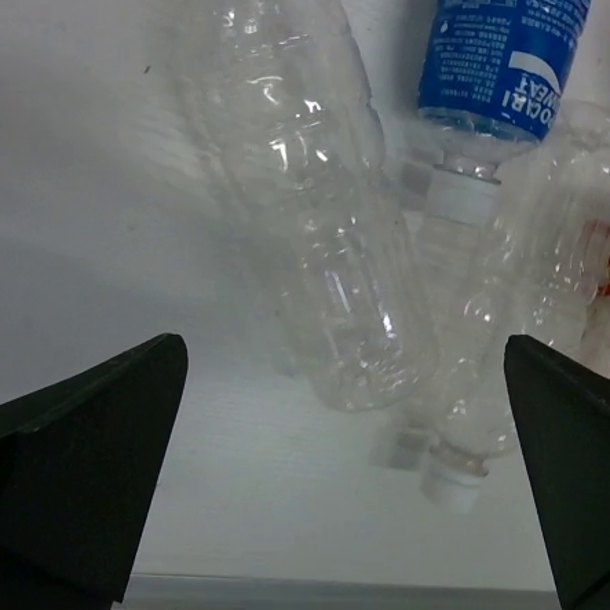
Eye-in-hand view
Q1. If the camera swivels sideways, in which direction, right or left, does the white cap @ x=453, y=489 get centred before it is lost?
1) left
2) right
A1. 2

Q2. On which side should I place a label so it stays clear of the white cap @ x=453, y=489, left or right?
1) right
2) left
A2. 2

